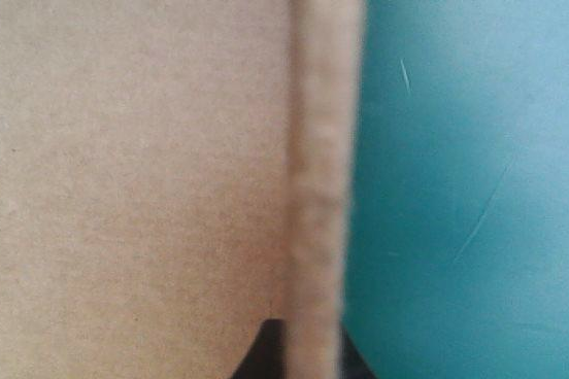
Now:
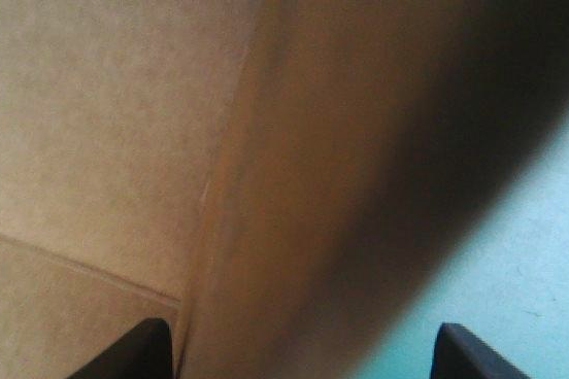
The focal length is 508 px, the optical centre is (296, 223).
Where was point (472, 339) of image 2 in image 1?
on the gripper
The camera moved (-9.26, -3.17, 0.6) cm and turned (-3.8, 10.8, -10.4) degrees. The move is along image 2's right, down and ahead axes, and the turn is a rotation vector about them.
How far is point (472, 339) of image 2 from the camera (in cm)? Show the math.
In image 1: it moves with the camera, so can't triangulate
Estimated depth: about 11.0 cm
